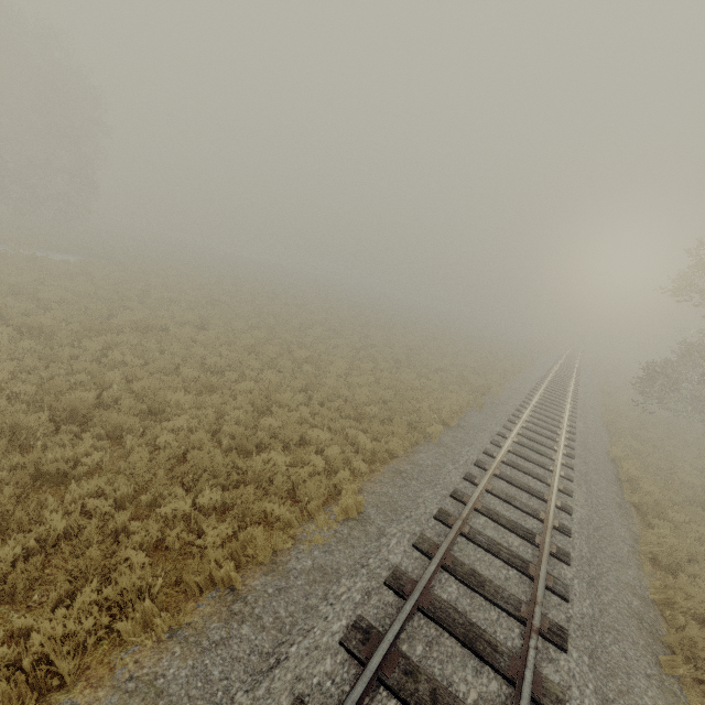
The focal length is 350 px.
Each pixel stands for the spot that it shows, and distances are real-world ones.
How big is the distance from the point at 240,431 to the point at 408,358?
14.4 m

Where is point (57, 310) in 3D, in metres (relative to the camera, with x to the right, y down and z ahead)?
(-11.09, -1.60, 13.27)

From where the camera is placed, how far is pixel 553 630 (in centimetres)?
527

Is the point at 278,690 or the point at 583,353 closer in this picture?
the point at 278,690

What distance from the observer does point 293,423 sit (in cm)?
962

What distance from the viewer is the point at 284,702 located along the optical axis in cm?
364

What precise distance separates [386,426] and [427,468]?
82.7 inches

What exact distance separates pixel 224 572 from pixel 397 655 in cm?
255

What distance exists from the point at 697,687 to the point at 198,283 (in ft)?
96.0

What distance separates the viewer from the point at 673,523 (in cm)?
1109

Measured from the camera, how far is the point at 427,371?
18.8 metres

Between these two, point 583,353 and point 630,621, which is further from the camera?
point 583,353

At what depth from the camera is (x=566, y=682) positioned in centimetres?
463

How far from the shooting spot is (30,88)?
29.8 m

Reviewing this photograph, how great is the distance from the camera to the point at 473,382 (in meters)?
19.7

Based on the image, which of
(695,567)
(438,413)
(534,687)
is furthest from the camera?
(438,413)

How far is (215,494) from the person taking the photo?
6.51m

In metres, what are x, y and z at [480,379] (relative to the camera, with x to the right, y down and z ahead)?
(7.89, 1.66, 21.67)

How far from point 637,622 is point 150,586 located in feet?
26.5

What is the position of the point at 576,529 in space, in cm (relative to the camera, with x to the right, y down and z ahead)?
(519, 409, 816)

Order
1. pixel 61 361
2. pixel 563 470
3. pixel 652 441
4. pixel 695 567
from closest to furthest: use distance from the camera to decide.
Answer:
pixel 695 567, pixel 61 361, pixel 563 470, pixel 652 441

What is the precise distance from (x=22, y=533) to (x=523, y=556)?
8.28m

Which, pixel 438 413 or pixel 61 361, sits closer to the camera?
pixel 61 361
